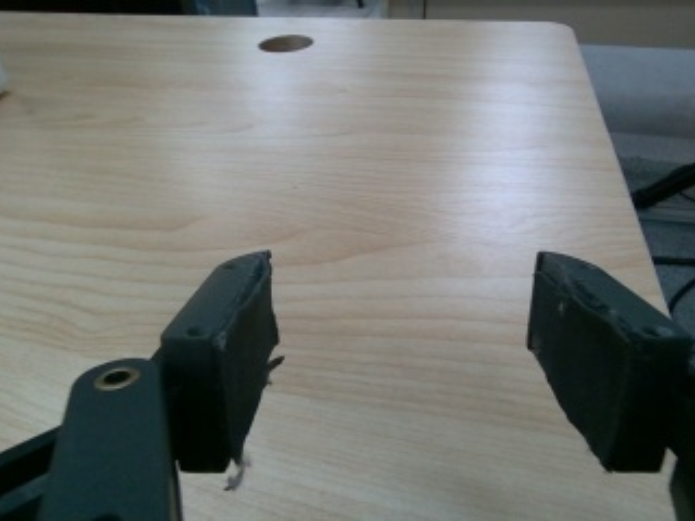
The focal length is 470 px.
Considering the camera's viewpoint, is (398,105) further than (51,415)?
Yes

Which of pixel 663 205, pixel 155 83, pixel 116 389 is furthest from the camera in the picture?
pixel 663 205

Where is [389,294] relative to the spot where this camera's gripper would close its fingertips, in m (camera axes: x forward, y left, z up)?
(0.069, -0.004, -0.006)

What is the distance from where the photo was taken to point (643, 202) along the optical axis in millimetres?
1197

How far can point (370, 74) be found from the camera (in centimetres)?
35.5

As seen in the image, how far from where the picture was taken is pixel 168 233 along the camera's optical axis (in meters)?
0.22

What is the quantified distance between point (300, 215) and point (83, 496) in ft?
0.59

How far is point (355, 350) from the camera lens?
16.2 cm

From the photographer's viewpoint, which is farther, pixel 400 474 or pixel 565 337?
pixel 400 474

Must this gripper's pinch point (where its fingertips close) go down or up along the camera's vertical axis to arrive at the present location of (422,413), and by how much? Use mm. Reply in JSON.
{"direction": "down", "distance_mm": 40}

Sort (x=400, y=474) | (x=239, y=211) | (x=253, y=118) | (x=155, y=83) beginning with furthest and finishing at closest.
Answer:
(x=155, y=83)
(x=253, y=118)
(x=239, y=211)
(x=400, y=474)

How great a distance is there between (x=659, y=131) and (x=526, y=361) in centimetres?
174.0

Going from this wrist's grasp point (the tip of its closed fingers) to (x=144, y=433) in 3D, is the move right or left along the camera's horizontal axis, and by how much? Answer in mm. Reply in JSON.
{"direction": "left", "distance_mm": 37}

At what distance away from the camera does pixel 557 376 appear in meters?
0.09

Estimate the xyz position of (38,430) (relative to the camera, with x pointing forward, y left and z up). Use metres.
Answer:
(0.145, 0.094, -0.052)

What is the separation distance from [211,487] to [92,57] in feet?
1.39

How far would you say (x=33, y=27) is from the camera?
511mm

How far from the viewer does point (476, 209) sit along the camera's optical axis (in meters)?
0.22

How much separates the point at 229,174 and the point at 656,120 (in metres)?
1.79

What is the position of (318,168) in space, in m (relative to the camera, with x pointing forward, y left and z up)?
(0.255, 0.016, 0.050)

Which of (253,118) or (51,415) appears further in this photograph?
(253,118)

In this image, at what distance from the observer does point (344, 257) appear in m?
0.20

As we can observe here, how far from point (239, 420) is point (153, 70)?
386mm

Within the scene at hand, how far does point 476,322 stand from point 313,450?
72 millimetres

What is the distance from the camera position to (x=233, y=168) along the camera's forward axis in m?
0.26

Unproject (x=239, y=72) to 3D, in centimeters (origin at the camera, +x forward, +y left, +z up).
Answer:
(37.2, 8.4, 14.7)

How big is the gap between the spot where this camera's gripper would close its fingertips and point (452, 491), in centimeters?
5.9
